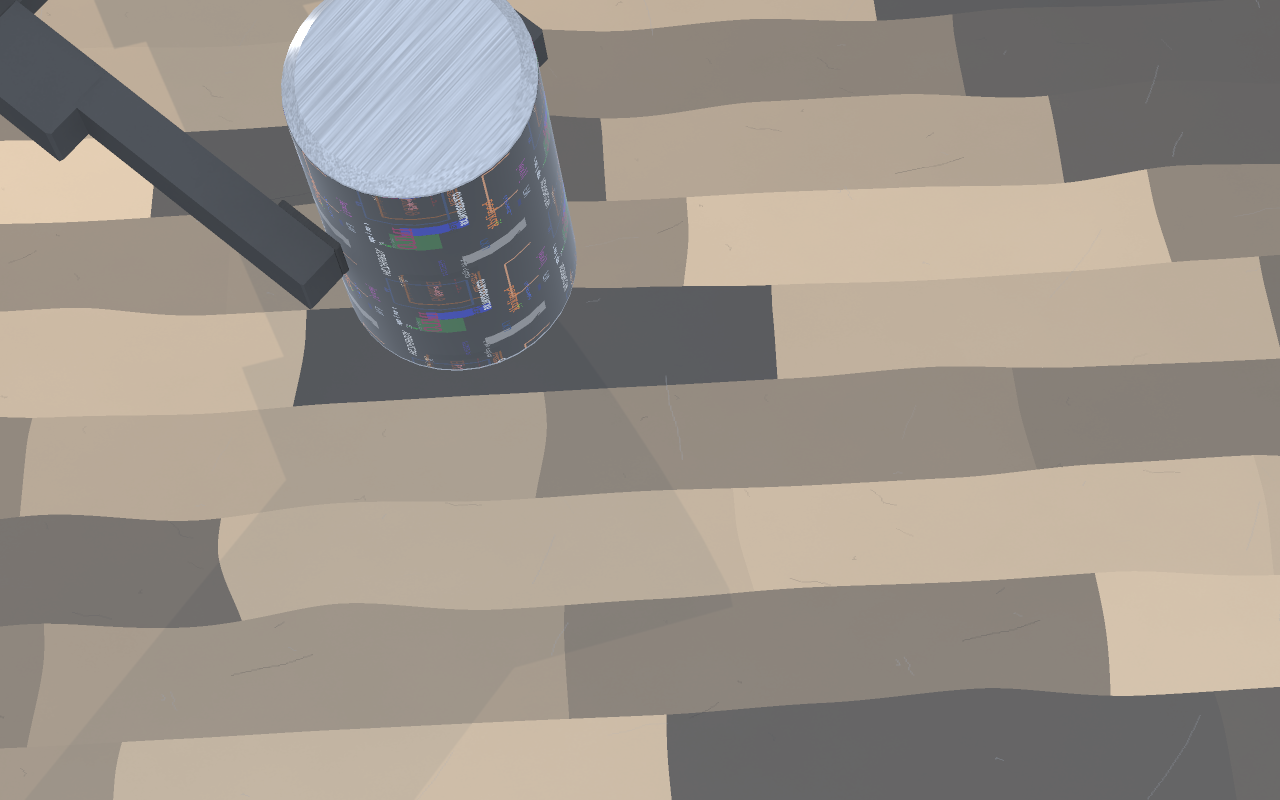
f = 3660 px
Prompt: Find the distance between the spot at x=507, y=328 and the camera. A rough figure will do.
Response: roughly 1.0 m

Prompt: How far does the camera sit from the spot at x=640, y=211? A rough figure will do.
Response: roughly 1.3 m

Prompt: Estimate how far from the lens the spot at x=691, y=49 is. A rough figure will do.
Response: roughly 1.3 m

Prompt: Compared with the spot at x=703, y=295, is the spot at x=439, y=78 farther from the camera? Answer yes or no.
Response: no

Prompt: I want to know how far the can at x=434, y=173 is from the camera. A rough figure will do.
Response: roughly 0.9 m

